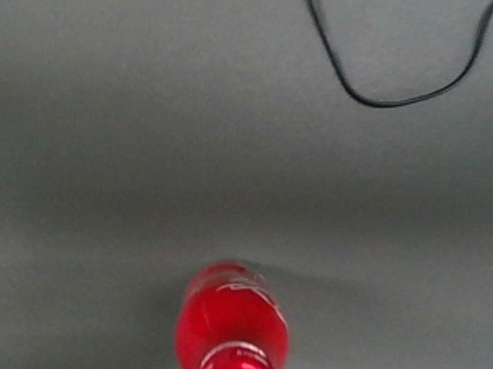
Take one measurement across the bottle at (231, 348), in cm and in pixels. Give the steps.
True size ≈ 4.9 cm
Edges: (176, 348), (287, 348)
Size in pixels = 287 - 176 = 111 px
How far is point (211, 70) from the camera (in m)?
0.387
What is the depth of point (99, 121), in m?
0.384
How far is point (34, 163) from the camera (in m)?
0.383
